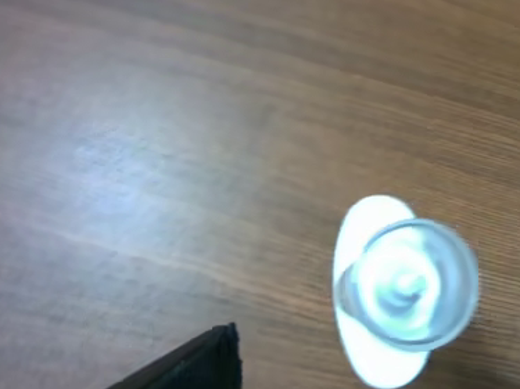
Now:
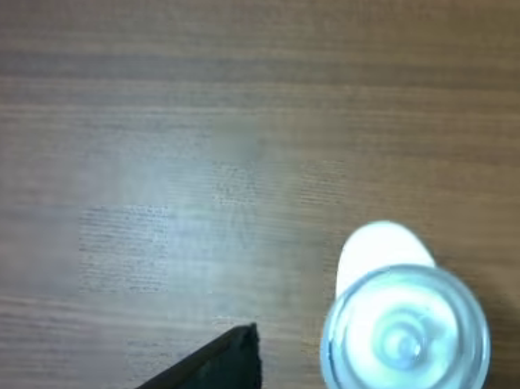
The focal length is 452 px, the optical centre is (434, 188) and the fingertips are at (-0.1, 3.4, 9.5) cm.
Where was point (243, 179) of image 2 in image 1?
[243, 137]
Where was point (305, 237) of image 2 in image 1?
[290, 202]
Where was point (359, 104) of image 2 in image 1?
[364, 94]
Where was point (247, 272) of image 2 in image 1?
[229, 222]
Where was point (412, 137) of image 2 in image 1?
[405, 135]
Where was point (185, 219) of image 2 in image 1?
[179, 161]
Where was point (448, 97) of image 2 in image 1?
[444, 106]
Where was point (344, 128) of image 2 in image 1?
[346, 112]
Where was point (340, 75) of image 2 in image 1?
[352, 64]
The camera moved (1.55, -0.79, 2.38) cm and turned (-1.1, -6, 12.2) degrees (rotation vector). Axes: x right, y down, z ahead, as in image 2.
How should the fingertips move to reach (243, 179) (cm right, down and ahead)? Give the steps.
Match in image 1: (243, 137)
Lens distortion: small
Without the rotation = (243, 137) rotated by (1.1, 6, -12.2) degrees = (289, 166)
Shift in x = 289 − 243 = 46 px
Pixels from centre = 289 − 434 = -145 px
Depth = (focal length × move right − pixels from centre × move ahead) / shift = (452 × 1.55 − (-145) × 2.38) / 46 = (700.6 − (-345.1)) / 46 = 1045.7 / 46 = 22.7 cm
Right of the camera = (x − centre x) × depth / focal length = (243 − 434) × 22.7 / 452 = -9.6 cm
Down from the camera = (y − centre y) × depth / focal length = (179 − 188) × 22.7 / 452 = -0.5 cm
Offset = (right, down, depth) − fingertips = (-9.6, -0.5, 22.7) − (-0.1, 3.4, 9.5) = (-9.5, -3.9, 13.2) cm
Between the fingers? no
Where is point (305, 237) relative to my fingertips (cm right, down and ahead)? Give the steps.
Match in image 1: (290, 202)
Lens distortion: small
Without the rotation = (290, 202) rotated by (1.1, 6, -12.2) degrees = (345, 217)
Shift in x = 345 − 305 = 40 px
Pixels from centre = 345 − 434 = -89 px
Depth = (focal length × move right − pixels from centre × move ahead) / shift = (452 × 1.55 − (-89) × 2.38) / 40 = (700.6 − (-211.82)) / 40 = 912.42 / 40 = 22.8 cm
Right of the camera = (x − centre x) × depth / focal length = (305 − 434) × 22.8 / 452 = -6.5 cm
Down from the camera = (y − centre y) × depth / focal length = (237 − 188) × 22.8 / 452 = 2.5 cm
Offset = (right, down, depth) − fingertips = (-6.5, 2.5, 22.8) − (-0.1, 3.4, 9.5) = (-6.4, -0.9, 13.3) cm
Between the fingers? no
